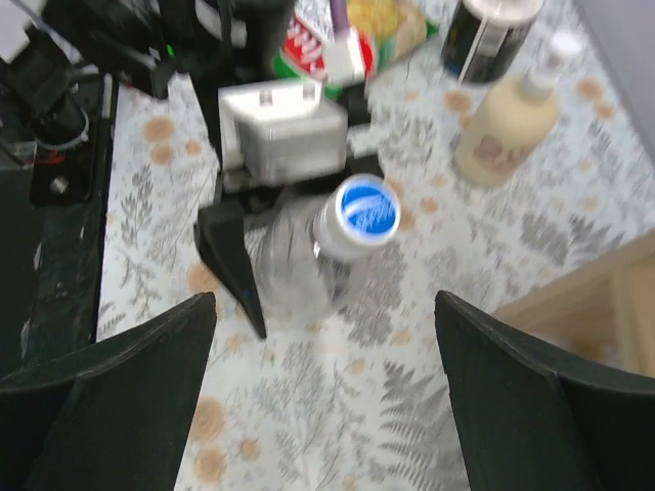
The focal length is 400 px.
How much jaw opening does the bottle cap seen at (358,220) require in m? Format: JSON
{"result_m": 0.039}

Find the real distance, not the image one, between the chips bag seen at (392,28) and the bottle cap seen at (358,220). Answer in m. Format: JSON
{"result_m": 0.453}

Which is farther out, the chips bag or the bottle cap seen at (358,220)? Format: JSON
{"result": "chips bag"}

